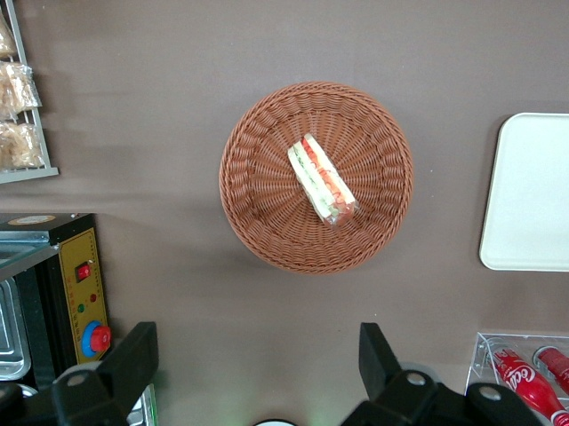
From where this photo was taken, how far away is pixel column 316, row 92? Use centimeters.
I'd estimate 50.2 cm.
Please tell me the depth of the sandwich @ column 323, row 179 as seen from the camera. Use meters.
Maybe 0.474 m.
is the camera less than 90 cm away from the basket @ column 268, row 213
yes
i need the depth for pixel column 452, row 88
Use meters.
It's 0.540 m away.
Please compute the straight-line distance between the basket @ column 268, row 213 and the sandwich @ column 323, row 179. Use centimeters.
Close to 13.8 cm.
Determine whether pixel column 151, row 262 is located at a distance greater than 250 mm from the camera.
yes
